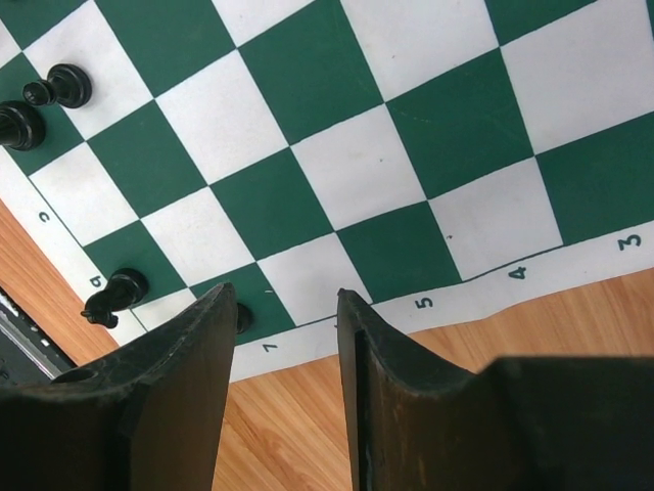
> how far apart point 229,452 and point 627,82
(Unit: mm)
253mm
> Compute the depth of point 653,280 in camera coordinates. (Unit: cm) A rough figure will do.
16cm
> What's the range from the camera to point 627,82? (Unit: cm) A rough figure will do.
13cm
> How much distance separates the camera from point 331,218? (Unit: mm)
169mm
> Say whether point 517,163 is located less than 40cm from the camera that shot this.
yes
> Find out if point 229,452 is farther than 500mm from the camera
no
